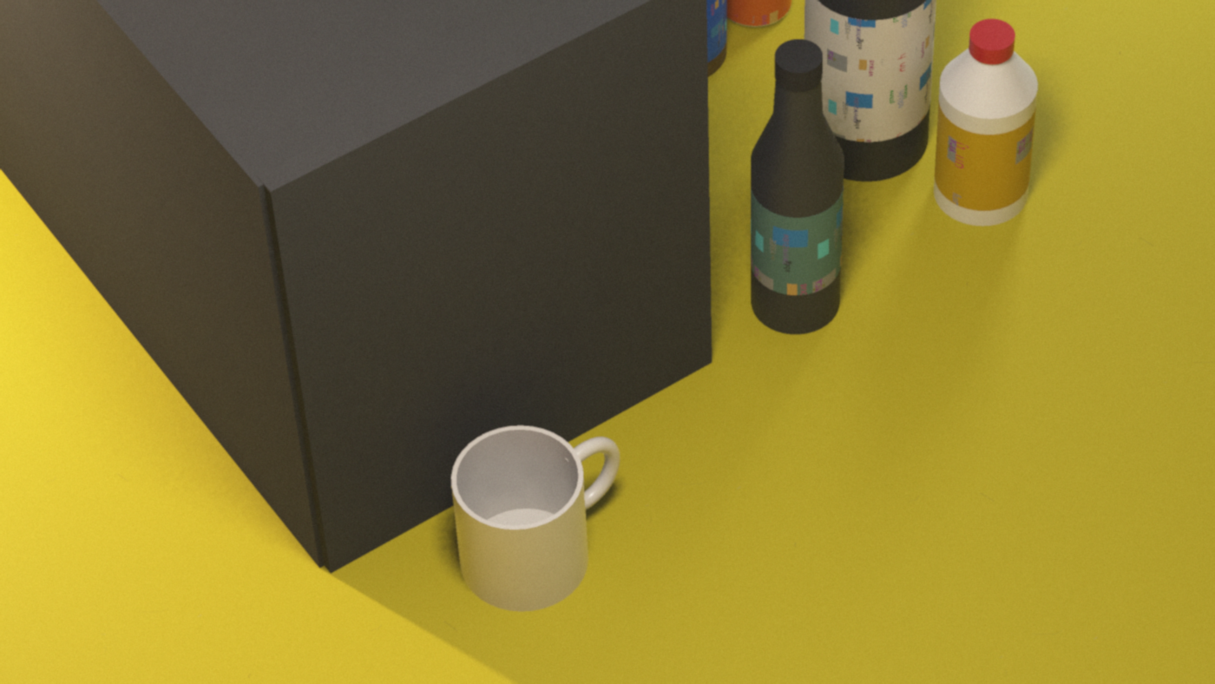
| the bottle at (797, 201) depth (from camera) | 2.2 m |
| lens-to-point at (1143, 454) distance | 2.2 m |
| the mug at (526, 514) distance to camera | 2.2 m |
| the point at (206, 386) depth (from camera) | 2.2 m |
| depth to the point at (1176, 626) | 2.1 m |
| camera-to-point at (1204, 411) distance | 2.2 m |
